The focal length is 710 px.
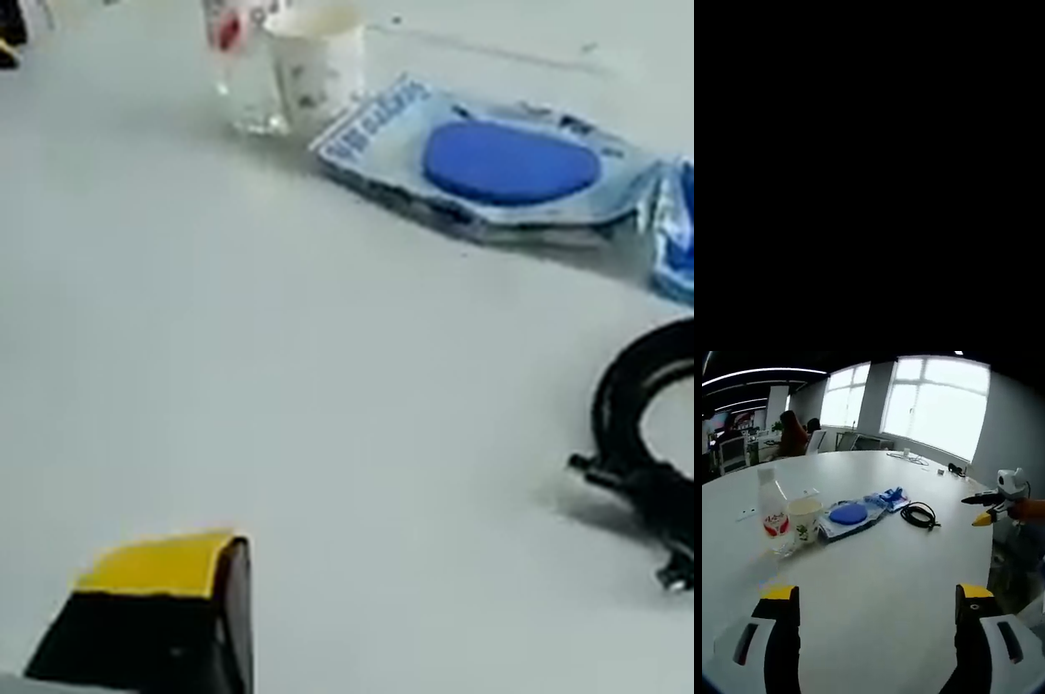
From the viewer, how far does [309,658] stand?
21.9 cm

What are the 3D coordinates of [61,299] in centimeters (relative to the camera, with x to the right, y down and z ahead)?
(-17.0, -2.1, 39.0)

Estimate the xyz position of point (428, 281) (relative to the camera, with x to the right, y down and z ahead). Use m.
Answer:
(0.040, -0.032, 0.345)

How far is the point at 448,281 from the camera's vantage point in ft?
1.123

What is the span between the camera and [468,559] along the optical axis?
0.234 m

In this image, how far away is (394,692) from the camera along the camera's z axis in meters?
0.205

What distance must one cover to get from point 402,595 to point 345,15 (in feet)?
1.191

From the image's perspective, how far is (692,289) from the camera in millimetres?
296

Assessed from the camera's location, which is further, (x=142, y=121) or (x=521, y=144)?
(x=142, y=121)

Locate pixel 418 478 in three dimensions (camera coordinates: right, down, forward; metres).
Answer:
(0.025, 0.050, 0.263)

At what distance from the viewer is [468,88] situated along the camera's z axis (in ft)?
1.635

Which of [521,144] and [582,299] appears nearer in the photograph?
[582,299]

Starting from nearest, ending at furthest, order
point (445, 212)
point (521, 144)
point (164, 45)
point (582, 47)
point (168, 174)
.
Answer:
point (445, 212) → point (521, 144) → point (168, 174) → point (582, 47) → point (164, 45)

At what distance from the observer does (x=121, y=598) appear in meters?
0.097

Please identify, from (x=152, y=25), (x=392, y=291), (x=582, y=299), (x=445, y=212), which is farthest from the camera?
(x=152, y=25)

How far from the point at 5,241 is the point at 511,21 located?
0.486 m

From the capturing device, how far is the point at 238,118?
49.4cm

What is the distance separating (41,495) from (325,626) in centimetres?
14.3

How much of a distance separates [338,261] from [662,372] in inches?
6.94

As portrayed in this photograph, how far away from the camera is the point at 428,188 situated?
39.6 cm

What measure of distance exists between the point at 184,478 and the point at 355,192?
21.1cm

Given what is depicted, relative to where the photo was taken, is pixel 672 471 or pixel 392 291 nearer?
pixel 672 471

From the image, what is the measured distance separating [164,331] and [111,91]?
382 mm
